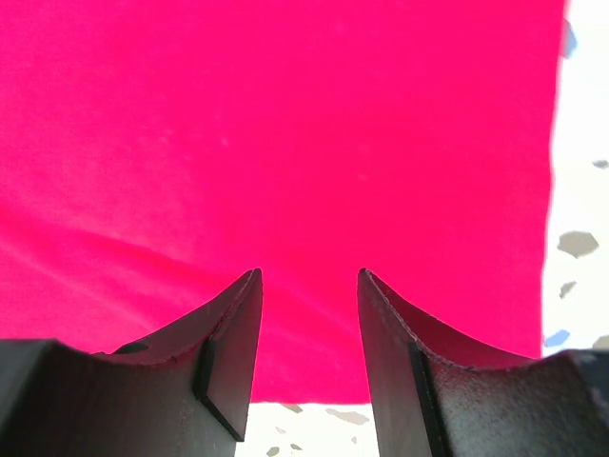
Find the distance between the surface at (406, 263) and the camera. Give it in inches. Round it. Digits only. 8
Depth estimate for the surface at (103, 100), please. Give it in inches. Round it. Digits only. 8
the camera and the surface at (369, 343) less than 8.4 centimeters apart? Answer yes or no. no
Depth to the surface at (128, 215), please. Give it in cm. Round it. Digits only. 23
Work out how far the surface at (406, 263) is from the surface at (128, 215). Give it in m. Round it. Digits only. 0.17
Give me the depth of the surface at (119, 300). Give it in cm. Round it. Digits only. 25
